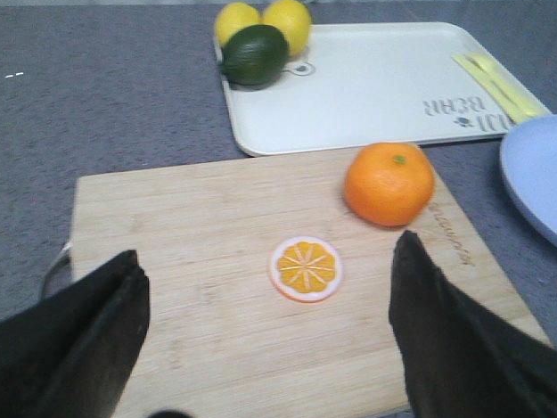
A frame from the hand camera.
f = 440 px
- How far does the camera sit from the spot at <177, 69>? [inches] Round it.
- approx. 21 in
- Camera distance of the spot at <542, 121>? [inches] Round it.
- approx. 18 in
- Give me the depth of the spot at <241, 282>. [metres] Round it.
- approx. 0.33 m
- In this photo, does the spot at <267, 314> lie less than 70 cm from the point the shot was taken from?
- yes
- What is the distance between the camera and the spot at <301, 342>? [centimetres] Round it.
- approx. 30 cm
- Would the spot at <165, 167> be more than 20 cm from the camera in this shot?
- yes
